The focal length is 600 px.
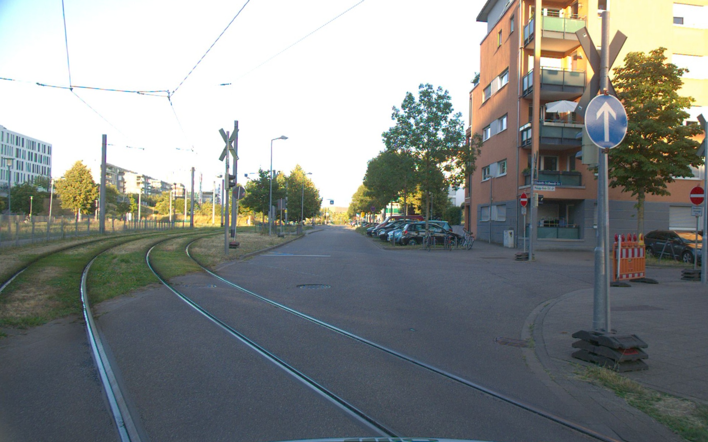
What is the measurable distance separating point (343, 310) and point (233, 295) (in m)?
2.69

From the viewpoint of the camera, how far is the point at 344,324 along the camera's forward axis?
8.74m

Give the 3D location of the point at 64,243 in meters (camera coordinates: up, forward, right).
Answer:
(-1.12, 27.00, -13.40)

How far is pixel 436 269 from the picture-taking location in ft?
61.7

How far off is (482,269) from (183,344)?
47.7 ft

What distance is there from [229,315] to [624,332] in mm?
5889

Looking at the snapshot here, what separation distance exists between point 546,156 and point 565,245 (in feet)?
22.4

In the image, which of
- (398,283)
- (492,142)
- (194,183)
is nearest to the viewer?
(398,283)

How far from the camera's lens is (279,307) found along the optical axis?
406 inches

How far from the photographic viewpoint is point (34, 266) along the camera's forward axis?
15789 millimetres

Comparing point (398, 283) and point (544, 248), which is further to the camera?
point (544, 248)

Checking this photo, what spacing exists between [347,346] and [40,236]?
24033mm

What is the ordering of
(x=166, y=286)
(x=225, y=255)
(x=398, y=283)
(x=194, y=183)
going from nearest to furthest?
(x=166, y=286), (x=398, y=283), (x=225, y=255), (x=194, y=183)

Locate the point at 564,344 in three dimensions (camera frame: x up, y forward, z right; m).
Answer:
(-1.58, 7.73, 2.65)

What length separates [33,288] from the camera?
11.6m

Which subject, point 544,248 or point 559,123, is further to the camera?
point 559,123

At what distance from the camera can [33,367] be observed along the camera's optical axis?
5.93 metres

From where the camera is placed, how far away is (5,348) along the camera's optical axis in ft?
22.2

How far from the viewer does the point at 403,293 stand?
500 inches

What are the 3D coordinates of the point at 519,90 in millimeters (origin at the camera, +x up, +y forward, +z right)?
(7335, 35896, 9593)

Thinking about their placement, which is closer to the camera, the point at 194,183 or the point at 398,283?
the point at 398,283

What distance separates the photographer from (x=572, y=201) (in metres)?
34.5

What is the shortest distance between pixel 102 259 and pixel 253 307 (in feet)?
34.8
